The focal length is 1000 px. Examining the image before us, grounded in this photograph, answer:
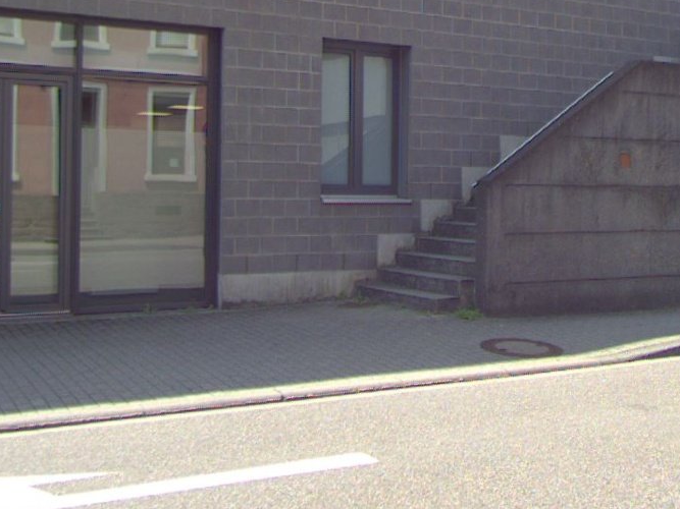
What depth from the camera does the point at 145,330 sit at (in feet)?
30.3

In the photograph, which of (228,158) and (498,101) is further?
(498,101)

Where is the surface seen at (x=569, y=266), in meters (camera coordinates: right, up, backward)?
(2.50, -0.12, -10.82)

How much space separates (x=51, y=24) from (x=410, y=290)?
4620mm

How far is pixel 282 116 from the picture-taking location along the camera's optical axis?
37.3ft

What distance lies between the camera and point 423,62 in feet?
39.9

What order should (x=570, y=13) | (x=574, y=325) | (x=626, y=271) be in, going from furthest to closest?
(x=570, y=13) → (x=626, y=271) → (x=574, y=325)

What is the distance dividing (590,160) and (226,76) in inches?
162

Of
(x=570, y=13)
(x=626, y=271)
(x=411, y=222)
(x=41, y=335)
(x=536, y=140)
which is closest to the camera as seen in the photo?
(x=41, y=335)

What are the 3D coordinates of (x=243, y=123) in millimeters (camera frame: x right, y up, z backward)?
(-1055, 1406, -11152)

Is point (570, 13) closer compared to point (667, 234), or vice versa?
point (667, 234)

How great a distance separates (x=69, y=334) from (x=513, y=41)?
268 inches

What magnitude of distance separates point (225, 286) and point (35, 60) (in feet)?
9.90

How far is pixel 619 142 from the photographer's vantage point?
36.3 feet

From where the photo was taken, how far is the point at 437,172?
1236 centimetres

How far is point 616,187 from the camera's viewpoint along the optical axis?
11114 millimetres

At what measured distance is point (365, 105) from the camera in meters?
12.2

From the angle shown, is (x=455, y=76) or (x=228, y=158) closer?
(x=228, y=158)

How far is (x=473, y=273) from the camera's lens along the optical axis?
10431 millimetres

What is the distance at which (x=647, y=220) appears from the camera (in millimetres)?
11343

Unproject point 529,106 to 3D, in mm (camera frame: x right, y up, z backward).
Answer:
(2502, 1874, -12977)

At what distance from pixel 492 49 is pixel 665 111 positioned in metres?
2.39

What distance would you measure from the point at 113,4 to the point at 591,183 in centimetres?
544
